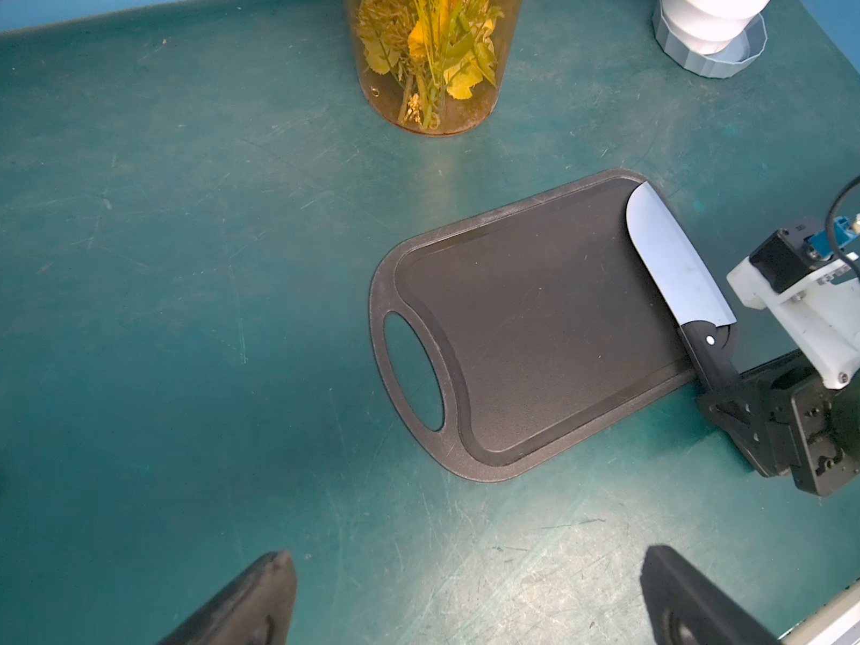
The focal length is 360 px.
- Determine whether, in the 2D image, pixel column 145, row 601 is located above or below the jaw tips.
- below
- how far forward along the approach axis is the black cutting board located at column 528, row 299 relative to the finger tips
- about 23.0 centimetres
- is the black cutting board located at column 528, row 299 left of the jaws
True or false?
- false
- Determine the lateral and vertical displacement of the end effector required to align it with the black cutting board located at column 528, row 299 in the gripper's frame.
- right: 4.9 centimetres / down: 2.2 centimetres
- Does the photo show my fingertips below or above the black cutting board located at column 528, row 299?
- below
